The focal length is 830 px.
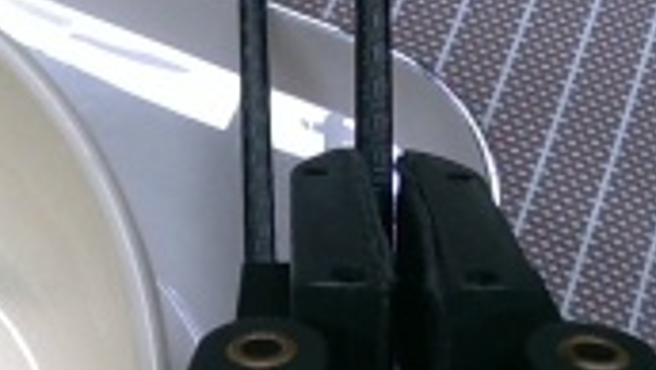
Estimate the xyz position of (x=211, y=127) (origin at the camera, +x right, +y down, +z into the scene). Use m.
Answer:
(-0.023, -0.011, 0.162)

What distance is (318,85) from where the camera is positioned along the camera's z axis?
0.160 metres

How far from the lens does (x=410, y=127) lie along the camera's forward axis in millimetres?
157

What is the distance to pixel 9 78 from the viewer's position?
3.64 inches

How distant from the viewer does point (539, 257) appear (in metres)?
0.159

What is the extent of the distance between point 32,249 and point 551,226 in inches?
3.74

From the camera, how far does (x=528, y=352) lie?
0.073 metres

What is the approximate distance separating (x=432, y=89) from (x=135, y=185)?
5.9 cm

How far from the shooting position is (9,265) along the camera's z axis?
0.134m

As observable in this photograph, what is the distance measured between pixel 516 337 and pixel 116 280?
42mm

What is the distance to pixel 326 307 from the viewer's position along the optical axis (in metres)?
0.080

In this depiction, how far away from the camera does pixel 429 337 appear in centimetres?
8.3

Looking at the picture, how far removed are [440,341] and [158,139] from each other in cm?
9.6

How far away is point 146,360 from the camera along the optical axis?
0.069 metres

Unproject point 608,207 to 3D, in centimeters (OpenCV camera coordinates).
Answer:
(5.5, 0.5, 16.3)

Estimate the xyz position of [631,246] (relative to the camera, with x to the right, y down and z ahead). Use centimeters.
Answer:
(5.9, 1.2, 16.1)

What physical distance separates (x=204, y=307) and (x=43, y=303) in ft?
0.096

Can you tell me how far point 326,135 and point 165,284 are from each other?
0.042 metres
